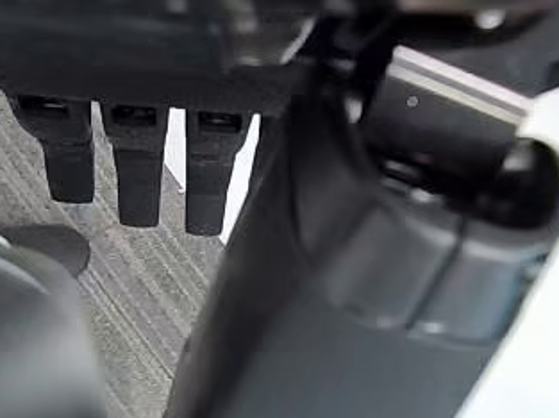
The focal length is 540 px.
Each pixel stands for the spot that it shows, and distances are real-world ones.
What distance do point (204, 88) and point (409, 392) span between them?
0.158 ft

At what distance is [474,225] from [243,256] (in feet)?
0.085

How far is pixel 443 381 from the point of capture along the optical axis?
62 mm

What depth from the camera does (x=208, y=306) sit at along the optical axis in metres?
0.074

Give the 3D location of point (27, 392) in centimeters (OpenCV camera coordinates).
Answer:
(-4.2, 3.1, 8.5)

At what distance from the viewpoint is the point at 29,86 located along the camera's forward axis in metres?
0.079

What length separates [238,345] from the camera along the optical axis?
6.6cm

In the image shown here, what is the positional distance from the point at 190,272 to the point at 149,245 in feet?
0.199

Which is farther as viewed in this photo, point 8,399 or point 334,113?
point 8,399

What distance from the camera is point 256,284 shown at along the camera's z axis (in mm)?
63

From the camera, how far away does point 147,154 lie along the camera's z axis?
14.0 cm

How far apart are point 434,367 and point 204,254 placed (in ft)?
2.030

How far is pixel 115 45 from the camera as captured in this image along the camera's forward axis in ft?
0.197

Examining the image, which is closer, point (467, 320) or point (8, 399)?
point (467, 320)

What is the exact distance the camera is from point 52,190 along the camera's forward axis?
0.514 ft

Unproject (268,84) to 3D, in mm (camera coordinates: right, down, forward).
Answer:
(-2, -17, 75)

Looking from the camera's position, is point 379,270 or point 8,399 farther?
point 8,399

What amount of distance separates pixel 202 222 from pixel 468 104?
0.350 feet

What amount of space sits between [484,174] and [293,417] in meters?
0.037

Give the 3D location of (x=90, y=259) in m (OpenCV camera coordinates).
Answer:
(-0.223, 0.059, 0.610)

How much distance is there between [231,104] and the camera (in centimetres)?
8.3
